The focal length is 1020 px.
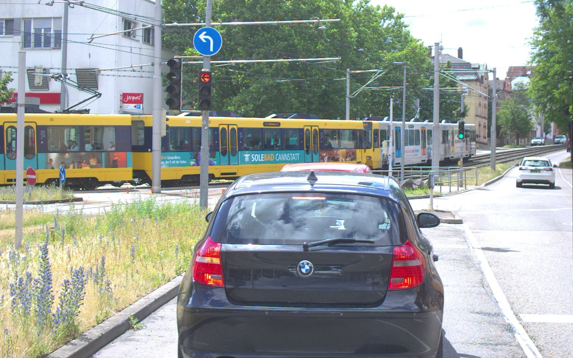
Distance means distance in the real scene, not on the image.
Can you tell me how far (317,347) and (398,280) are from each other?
0.64m

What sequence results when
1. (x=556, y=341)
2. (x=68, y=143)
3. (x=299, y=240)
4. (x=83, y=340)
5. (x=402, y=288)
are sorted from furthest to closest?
(x=68, y=143) → (x=556, y=341) → (x=83, y=340) → (x=299, y=240) → (x=402, y=288)

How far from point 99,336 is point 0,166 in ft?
120

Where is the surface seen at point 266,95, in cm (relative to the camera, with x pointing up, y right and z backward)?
(567, -132, -7299)

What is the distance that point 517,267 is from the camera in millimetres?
14891

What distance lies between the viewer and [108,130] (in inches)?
1836

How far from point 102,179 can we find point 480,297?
36110 millimetres

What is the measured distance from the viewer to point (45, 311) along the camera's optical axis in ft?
26.0

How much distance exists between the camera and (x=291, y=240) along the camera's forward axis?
665 cm

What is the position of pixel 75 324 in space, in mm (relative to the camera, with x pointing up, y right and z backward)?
(-1168, -1647, -8047)

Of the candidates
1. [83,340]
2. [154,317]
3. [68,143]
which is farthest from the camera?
[68,143]

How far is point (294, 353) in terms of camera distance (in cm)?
605

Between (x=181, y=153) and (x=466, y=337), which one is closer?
(x=466, y=337)

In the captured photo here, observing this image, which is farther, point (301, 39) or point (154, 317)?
point (301, 39)

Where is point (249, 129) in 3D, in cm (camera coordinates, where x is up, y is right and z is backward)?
(233, -180, -5231)

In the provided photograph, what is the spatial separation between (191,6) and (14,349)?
232 ft

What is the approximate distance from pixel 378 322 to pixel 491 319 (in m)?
4.35

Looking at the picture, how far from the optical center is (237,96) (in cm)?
7820

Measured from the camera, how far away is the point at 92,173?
1788 inches

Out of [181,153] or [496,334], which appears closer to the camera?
[496,334]

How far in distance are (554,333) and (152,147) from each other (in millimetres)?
39974

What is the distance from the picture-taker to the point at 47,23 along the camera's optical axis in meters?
72.4

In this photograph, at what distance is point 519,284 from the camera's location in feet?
42.1
